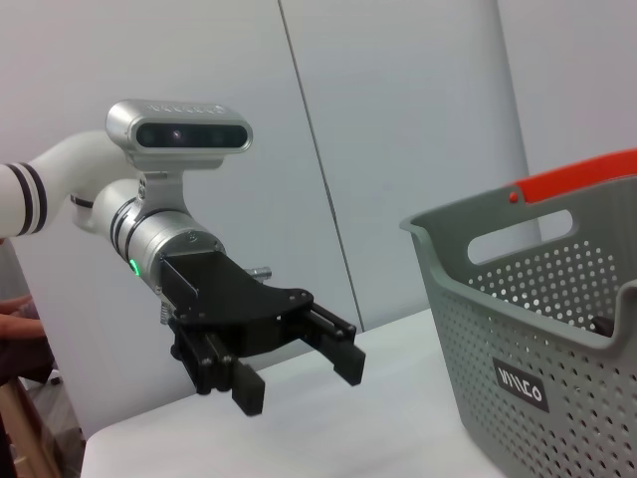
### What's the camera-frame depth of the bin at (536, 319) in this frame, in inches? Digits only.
13.3

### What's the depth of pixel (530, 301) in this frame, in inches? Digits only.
22.7

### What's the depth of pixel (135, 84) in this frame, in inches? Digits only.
28.9

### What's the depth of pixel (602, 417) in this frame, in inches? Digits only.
12.4

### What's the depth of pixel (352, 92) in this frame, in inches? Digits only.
31.8

